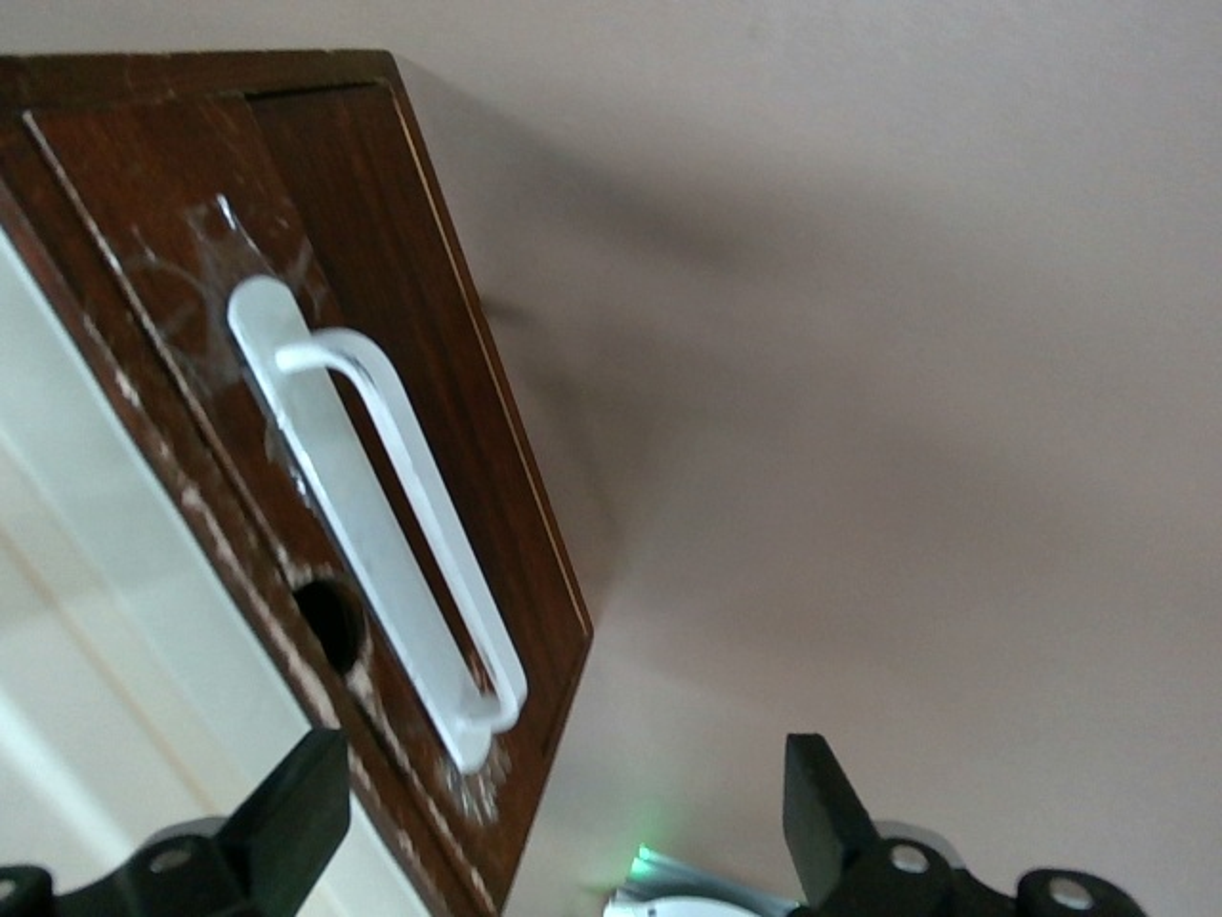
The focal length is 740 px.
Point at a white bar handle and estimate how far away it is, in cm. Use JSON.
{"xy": [287, 354], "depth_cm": 22.3}
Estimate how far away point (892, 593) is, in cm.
42.9
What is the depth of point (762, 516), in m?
0.428
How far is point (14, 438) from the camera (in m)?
0.164
